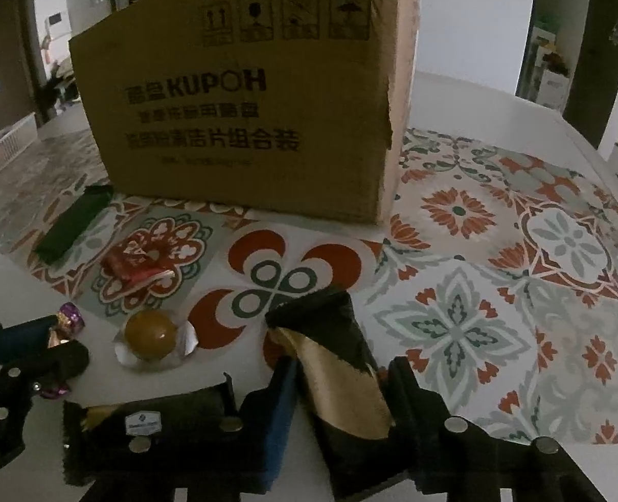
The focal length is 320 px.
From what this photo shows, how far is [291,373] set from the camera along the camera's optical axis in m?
0.11

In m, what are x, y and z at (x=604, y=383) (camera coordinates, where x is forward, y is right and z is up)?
(0.096, 0.150, -0.064)

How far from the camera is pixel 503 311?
136 millimetres

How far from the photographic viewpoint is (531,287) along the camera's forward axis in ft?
0.47

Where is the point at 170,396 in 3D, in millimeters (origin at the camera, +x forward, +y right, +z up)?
(115, -61, -60)

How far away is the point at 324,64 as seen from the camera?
0.12 meters

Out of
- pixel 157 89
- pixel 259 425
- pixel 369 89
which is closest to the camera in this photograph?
pixel 259 425

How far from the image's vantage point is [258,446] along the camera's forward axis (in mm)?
67

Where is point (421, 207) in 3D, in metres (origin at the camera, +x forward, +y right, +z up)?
(0.199, 0.074, 0.030)

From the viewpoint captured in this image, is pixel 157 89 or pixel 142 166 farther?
pixel 142 166

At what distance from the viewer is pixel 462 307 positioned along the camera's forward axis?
14.1cm

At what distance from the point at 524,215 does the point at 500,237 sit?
43 mm

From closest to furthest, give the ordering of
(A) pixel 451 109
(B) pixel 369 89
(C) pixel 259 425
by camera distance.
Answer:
1. (C) pixel 259 425
2. (B) pixel 369 89
3. (A) pixel 451 109

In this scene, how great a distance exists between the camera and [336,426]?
96mm

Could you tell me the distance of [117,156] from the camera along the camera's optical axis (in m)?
0.21

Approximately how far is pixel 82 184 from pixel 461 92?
53.5cm

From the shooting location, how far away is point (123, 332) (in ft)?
0.45

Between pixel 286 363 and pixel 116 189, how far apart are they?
0.23 m

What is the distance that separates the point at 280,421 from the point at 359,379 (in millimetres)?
37

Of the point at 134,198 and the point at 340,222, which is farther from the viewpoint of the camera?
the point at 134,198

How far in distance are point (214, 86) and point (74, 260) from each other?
16.3 centimetres

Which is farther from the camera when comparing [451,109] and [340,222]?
[451,109]

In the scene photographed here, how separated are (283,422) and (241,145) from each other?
0.14m
